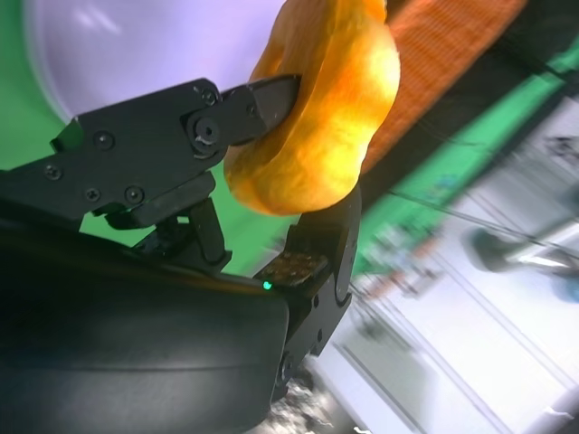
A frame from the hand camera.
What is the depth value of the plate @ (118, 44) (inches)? 8.7in
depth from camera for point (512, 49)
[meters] 0.756m
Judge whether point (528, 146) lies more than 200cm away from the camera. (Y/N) N
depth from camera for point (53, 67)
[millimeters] 205mm
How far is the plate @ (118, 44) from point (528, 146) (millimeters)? 1625mm
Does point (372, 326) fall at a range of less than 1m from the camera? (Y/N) N
